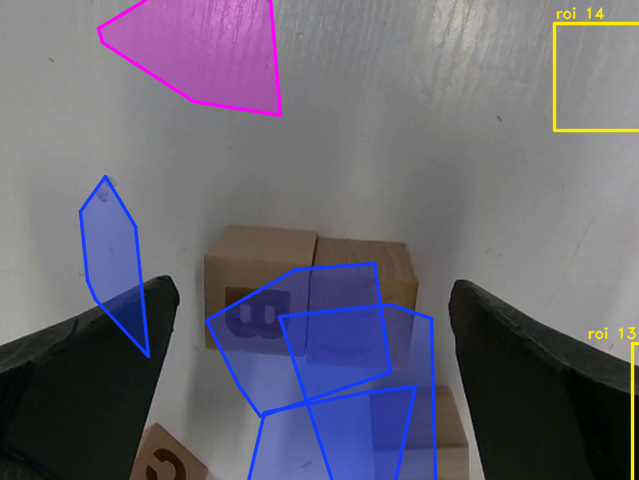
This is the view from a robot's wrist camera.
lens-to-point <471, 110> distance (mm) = 146
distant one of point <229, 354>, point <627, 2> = point <229, 354>
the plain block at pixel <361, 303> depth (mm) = 138
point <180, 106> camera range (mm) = 151
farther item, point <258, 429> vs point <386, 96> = point <258, 429>
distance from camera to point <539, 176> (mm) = 151
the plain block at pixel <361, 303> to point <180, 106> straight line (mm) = 81
